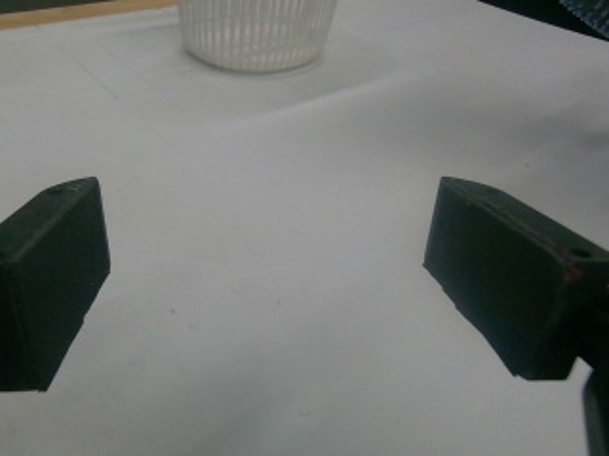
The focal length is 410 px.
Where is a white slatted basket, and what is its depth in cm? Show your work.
Position in the image: (250, 35)
Edge pixels: (183, 36), (326, 36)
Apparent span = 326 - 183 = 143 px
True span: about 11.5 cm
Distance = focal length * true span / apparent span = 410 * 11.5 / 143 = 33.0 cm
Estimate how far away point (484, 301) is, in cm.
8.4
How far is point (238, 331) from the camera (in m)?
0.160
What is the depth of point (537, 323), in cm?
7.2
